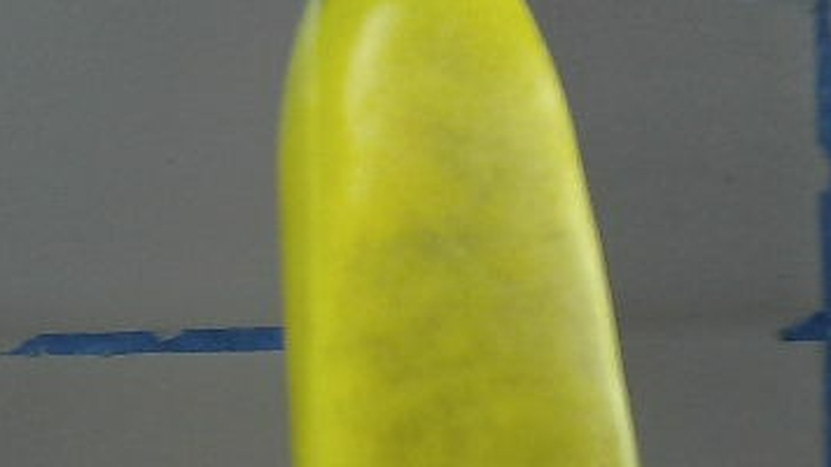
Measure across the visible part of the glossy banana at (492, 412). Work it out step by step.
True size ≈ 3.7 cm
Edges: (293, 423), (627, 406)
Size in pixels = √((627 - 293)² + (423 - 406)²) = 334 px
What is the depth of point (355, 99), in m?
0.12
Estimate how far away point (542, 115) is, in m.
0.12
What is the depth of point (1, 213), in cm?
51.5
